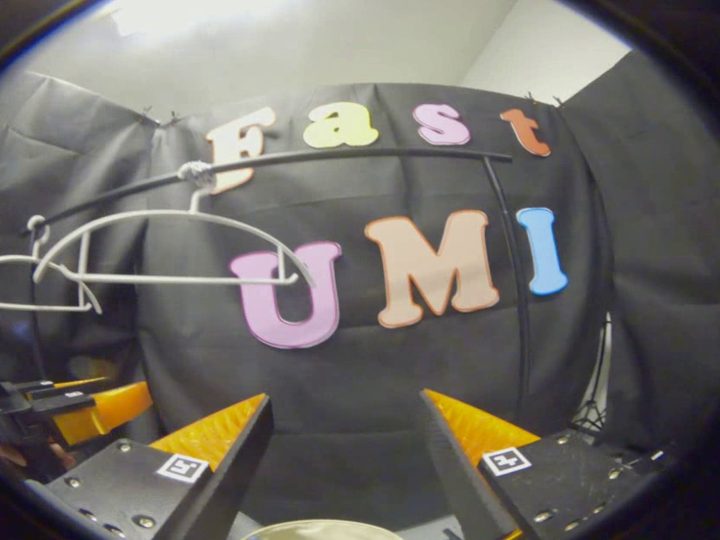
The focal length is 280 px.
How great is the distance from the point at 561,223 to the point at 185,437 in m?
1.006

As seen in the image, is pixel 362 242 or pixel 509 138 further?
pixel 509 138

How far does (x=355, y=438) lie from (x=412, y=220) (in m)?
0.662

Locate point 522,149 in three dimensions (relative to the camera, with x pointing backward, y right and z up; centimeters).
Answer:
(-78.5, 59.4, 50.0)

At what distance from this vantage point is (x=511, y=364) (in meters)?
0.647

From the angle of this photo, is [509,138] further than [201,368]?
Yes

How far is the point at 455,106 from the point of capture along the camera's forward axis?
826 mm

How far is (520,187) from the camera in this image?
0.739m

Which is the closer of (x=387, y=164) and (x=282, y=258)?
(x=282, y=258)

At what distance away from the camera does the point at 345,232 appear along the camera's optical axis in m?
0.676

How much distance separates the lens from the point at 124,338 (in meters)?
0.526

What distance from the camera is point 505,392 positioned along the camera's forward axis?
634mm

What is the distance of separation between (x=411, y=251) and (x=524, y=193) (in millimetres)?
465

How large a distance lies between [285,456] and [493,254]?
850mm

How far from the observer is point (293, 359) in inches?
24.80

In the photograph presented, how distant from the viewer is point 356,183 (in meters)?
0.707

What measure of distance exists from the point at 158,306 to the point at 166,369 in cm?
21.2

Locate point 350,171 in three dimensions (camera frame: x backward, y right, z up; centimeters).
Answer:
(-71.8, -2.4, 30.8)

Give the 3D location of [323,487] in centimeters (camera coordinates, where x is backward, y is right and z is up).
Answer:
(-56.4, -9.3, -72.5)

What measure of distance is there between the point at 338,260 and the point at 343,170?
0.963ft

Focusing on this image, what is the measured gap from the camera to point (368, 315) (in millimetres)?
651

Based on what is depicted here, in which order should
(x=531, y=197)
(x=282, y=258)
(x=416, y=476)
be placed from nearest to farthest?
1. (x=282, y=258)
2. (x=416, y=476)
3. (x=531, y=197)

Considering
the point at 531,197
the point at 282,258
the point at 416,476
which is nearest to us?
the point at 282,258
